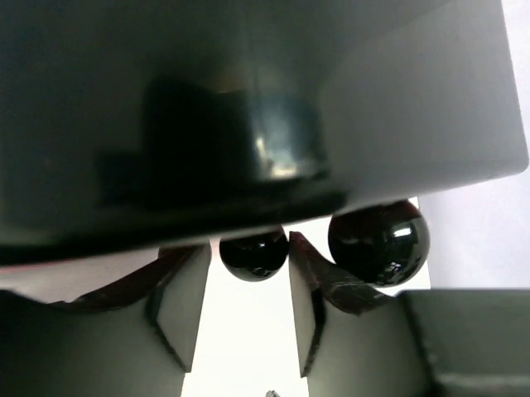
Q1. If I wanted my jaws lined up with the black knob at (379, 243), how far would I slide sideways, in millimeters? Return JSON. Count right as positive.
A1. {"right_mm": 42}

